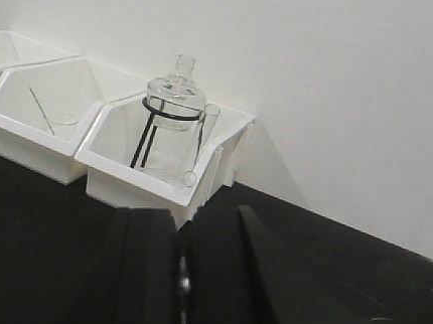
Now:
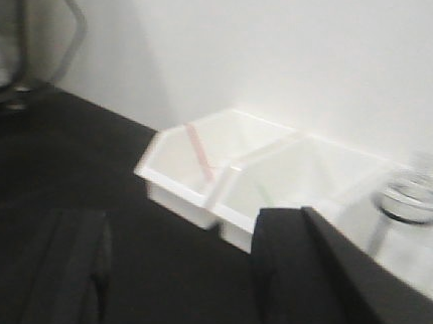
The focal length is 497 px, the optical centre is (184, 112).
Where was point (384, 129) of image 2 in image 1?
[157, 51]
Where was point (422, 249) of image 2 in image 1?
[180, 145]
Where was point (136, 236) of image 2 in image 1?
out of view
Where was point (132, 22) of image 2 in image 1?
out of view
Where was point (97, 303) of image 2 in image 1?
on the gripper
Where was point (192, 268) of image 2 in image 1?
out of view
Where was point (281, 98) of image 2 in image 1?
[63, 19]
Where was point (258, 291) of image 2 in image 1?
on the gripper
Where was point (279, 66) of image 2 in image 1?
out of view
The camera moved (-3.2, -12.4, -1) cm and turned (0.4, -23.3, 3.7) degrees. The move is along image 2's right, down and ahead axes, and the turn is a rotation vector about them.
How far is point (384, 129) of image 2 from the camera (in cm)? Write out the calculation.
Same point in image 1: (157, 51)
Lens distortion: small
Corrected for the turn = (157, 51) rotated by (-0.4, 23.3, -3.7) degrees = (362, 46)
Parallax in y = 46 - 129 = -83 px
Pixels from centre = 46 - 112 = -66 px
Depth = (focal length × move down - pixels from centre × move ahead) / parallax = (497 × (-12.4) - (-66) × (-1)) / (-83) = (-6162.8 - 66) / (-83) = -6228.8 / (-83) = 75.0 cm
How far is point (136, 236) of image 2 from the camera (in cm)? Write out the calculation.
Same point in image 1: out of view, so can't triangulate
Depth ≈ 74.2 cm
